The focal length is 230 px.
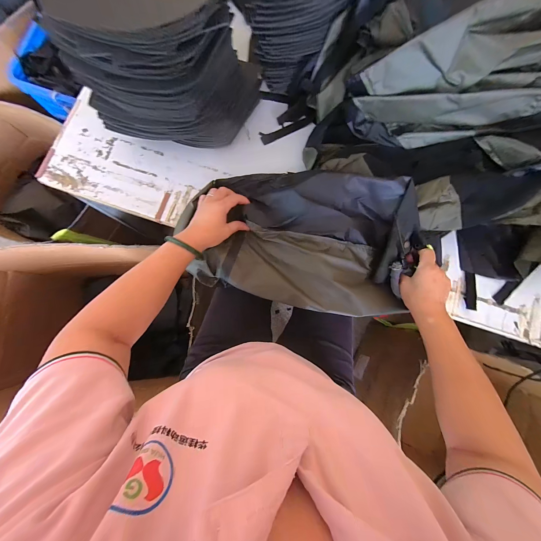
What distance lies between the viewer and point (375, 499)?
181 mm

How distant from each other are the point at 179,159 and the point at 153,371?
786mm

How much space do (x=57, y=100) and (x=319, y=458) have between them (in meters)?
1.024

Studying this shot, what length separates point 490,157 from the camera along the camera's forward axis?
40.0 cm

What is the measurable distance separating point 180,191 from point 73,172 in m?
0.224

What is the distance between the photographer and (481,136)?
401 mm

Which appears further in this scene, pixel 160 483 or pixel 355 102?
pixel 355 102

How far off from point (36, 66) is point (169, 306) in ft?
2.799

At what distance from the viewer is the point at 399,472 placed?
202 millimetres

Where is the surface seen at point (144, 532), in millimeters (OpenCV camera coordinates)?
(-75, 157, 137)

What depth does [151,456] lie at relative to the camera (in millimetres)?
171

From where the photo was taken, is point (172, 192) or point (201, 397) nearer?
point (201, 397)

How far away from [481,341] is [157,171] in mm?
1264

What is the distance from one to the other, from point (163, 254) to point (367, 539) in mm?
378

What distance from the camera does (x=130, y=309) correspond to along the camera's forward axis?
1.042 feet

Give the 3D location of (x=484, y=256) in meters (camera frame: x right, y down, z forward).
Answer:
(0.459, -0.030, 0.490)

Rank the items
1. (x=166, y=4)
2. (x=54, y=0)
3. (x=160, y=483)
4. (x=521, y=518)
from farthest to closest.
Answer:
(x=166, y=4), (x=54, y=0), (x=521, y=518), (x=160, y=483)

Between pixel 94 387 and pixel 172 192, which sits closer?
pixel 94 387

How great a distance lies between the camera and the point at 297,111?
51.1 centimetres

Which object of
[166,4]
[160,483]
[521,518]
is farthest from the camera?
[166,4]

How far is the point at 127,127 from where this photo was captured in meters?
0.435

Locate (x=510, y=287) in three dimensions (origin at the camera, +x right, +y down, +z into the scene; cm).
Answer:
(49.9, 3.5, 47.5)

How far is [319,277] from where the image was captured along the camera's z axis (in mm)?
438
